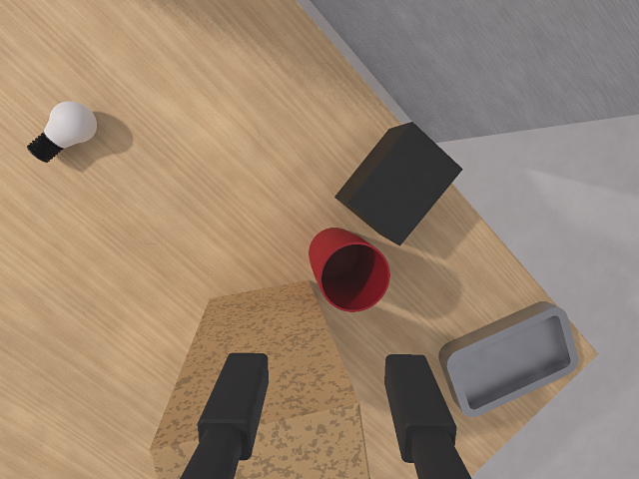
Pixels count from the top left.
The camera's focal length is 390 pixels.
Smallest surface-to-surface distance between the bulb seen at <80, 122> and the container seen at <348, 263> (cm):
15.3
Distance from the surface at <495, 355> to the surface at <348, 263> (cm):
14.5
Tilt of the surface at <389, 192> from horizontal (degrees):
0
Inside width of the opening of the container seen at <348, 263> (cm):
3.9
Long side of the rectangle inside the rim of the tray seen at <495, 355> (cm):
9.2
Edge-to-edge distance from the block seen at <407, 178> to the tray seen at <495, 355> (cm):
10.8
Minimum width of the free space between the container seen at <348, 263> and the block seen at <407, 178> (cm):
1.1
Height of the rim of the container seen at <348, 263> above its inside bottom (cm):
6.5
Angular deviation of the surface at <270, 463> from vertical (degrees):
90
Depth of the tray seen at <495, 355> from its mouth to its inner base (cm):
0.8
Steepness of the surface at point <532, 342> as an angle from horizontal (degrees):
0
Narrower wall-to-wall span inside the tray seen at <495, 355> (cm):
4.8
